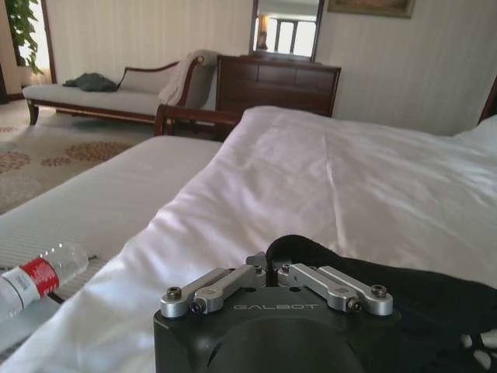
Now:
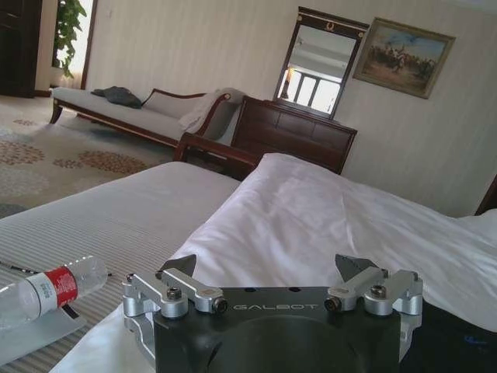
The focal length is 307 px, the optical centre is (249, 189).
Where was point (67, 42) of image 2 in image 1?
[26, 36]
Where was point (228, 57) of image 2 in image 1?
[194, 16]
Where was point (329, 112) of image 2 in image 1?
[310, 54]
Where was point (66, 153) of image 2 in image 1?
[52, 152]
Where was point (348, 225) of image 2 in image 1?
[328, 162]
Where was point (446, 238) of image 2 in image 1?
[436, 157]
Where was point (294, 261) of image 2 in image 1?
[267, 207]
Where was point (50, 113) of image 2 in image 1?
[28, 115]
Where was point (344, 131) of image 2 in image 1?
[327, 71]
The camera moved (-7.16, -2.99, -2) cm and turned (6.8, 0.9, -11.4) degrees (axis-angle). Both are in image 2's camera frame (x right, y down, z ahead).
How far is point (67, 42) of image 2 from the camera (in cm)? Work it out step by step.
Same point in image 1: (26, 36)
Lens distortion: small
With the camera's turn undone = (26, 36) rotated by (-6.8, -0.9, 11.4) degrees = (61, 39)
Parallax in x = 61 - 67 = -6 px, too small to triangulate
Estimated depth ≈ 427.2 cm
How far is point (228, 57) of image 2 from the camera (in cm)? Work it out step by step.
Same point in image 1: (194, 16)
Lens distortion: small
With the camera's turn undone = (194, 16) rotated by (-6.8, -0.9, 11.4) degrees = (222, 53)
Parallax in x = 222 - 228 = -6 px, too small to triangulate
Estimated depth ≈ 341.1 cm
